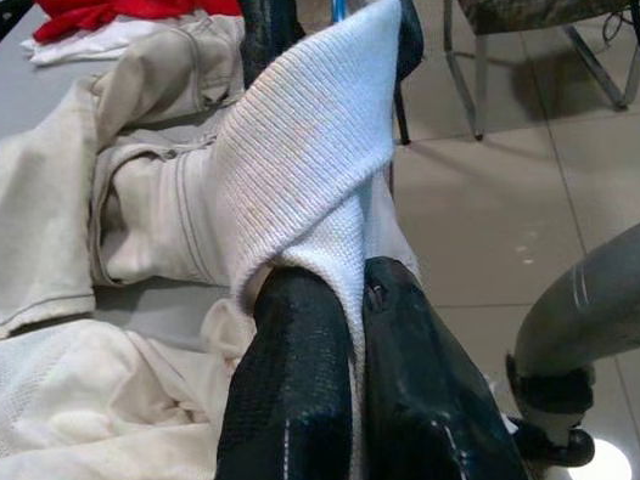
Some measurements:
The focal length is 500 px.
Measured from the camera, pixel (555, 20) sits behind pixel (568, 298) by 25.3 in.
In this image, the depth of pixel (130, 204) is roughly 14.9 in.
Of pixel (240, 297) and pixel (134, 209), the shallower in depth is pixel (240, 297).
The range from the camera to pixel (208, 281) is 14.0 in.
